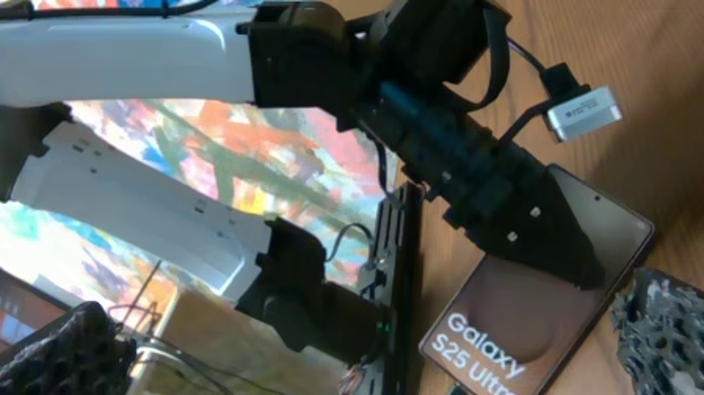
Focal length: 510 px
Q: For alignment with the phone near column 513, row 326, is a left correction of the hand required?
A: no
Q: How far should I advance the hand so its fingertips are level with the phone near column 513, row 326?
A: 18.7 cm
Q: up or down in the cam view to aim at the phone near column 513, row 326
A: down
